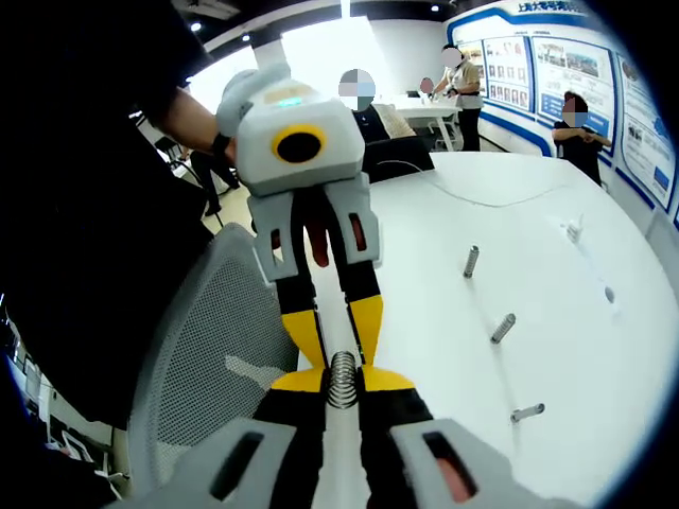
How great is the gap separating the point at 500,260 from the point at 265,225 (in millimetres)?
374

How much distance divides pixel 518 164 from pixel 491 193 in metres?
0.32

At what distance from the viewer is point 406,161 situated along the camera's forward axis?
1.895ft

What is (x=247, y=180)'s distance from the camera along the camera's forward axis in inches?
4.65

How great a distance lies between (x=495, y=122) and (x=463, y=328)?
3.64 metres

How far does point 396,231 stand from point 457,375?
0.29 meters

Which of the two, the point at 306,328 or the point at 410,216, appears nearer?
the point at 306,328

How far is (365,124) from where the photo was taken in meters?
1.02

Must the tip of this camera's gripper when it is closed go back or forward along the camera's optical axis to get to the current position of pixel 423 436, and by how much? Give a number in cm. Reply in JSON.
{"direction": "back", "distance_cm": 7.8}

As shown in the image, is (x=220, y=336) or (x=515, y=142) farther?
(x=515, y=142)

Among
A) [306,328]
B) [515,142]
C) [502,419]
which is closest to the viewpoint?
[306,328]

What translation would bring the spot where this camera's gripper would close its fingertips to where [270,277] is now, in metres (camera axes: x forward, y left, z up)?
(0.009, 0.050, 0.053)

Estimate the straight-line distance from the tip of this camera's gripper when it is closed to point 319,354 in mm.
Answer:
19

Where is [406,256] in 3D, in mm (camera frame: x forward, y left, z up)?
(377, -110, 12)

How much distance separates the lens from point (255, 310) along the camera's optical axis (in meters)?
0.30

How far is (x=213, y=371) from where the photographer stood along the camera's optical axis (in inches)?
8.63

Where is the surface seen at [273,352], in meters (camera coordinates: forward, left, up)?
(0.305, 0.106, -0.135)

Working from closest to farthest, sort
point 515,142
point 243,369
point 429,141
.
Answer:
point 243,369 → point 429,141 → point 515,142

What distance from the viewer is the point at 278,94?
3.43 inches

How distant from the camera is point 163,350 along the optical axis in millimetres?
175

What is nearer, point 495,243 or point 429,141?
point 495,243

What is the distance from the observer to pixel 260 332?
299 millimetres

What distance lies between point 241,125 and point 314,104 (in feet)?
0.12

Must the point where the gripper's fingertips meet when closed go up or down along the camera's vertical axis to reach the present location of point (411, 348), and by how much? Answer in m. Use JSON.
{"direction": "down", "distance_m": 0.048}

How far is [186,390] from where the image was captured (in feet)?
0.58

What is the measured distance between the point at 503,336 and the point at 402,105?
2.32 metres

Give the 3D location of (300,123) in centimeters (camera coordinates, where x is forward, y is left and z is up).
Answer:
(8.7, 2.0, 6.4)
